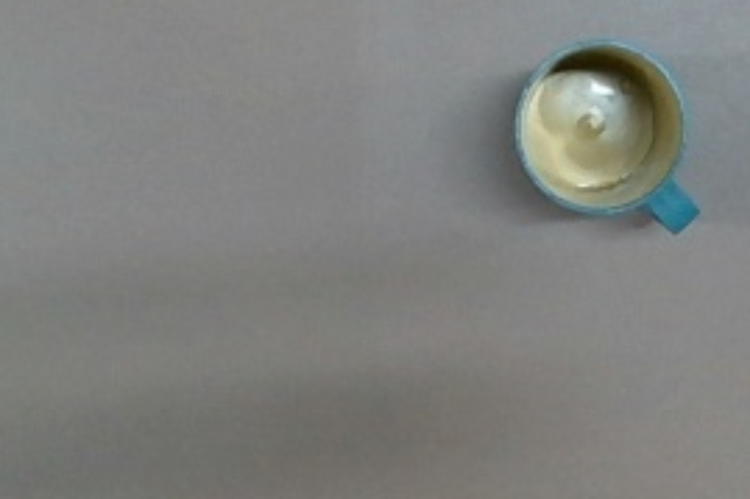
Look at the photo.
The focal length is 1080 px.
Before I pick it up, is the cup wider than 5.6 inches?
no
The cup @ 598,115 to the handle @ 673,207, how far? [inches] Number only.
2.6
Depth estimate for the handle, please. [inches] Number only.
22.7
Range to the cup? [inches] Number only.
23.4
